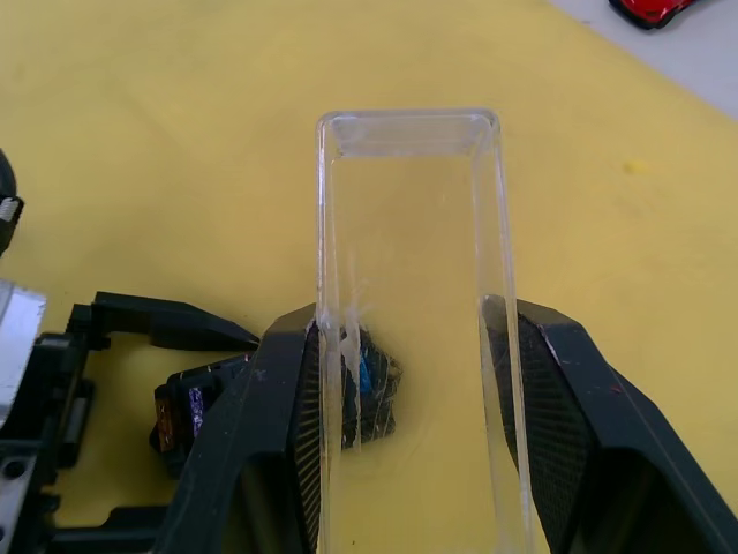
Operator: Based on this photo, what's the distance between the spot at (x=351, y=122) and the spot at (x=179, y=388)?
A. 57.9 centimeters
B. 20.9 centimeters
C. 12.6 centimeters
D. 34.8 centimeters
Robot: C.
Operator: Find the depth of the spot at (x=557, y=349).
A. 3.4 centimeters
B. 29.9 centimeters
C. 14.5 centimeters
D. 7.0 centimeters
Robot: D.
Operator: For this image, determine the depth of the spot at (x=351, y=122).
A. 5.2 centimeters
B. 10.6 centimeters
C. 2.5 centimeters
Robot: B.
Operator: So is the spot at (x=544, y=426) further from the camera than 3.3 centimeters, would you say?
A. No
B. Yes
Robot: B.
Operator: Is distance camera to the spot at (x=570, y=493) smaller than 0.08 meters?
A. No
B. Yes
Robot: B.
